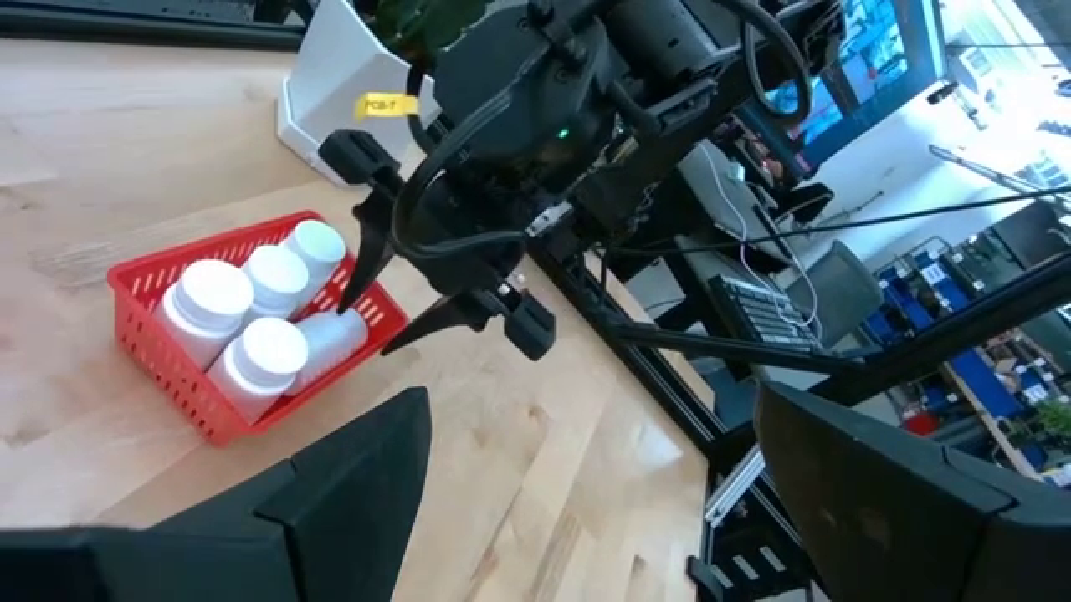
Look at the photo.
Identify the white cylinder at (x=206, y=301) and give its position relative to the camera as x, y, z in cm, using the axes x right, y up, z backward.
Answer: -17.7, 0.2, -28.5
